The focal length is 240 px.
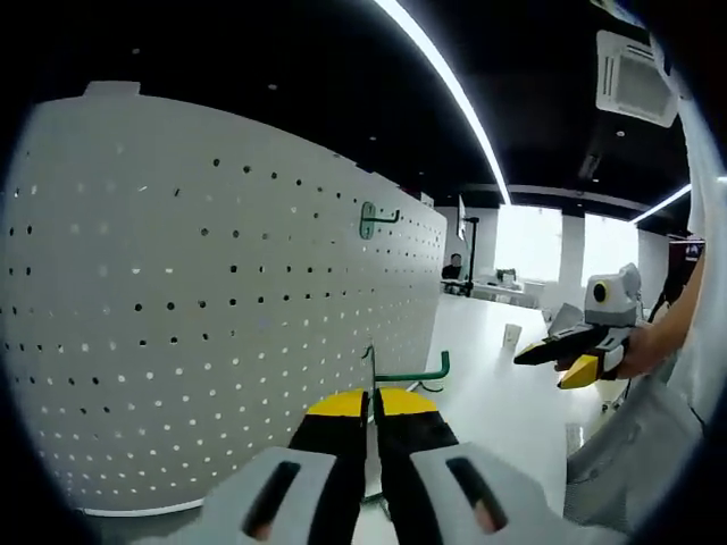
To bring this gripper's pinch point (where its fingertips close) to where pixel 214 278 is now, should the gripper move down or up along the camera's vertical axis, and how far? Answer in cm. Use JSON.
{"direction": "up", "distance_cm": 4.9}

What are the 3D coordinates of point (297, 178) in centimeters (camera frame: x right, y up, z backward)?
(-6.2, 8.7, -19.4)

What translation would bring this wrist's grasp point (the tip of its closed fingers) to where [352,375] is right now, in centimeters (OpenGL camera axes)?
(-1.7, -8.0, -17.7)

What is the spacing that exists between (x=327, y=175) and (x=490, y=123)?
3327 millimetres

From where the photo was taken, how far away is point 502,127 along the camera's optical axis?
237.9cm

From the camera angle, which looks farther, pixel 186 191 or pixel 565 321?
pixel 565 321

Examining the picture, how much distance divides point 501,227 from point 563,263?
1669mm

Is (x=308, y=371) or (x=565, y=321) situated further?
(x=565, y=321)

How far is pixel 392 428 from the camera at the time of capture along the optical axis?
0.069m

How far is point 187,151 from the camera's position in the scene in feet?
0.378

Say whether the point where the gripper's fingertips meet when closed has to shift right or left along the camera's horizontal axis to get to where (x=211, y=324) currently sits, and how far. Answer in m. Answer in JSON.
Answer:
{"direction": "left", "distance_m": 0.116}

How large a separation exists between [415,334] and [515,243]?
513.9cm

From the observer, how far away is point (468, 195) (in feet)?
15.902

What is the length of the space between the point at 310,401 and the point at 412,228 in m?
0.287

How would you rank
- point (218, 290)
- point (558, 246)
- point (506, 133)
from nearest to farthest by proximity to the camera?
point (218, 290) < point (506, 133) < point (558, 246)

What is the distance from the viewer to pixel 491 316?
126.7 centimetres

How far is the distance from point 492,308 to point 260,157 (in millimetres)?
1707

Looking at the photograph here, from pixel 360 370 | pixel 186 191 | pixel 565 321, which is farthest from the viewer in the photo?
pixel 565 321

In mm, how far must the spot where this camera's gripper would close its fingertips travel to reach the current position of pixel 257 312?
110

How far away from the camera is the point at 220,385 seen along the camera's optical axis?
0.524ft

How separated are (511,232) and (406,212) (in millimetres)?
5251

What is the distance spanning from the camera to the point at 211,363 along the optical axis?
0.153 m

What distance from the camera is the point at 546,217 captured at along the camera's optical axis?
4.019 metres

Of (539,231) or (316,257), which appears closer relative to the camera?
(316,257)

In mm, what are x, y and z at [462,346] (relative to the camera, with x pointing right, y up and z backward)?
(329, -240, -758)

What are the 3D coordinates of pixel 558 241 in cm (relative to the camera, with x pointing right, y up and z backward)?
(405.5, 75.9, -387.1)

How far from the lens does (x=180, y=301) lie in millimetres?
131
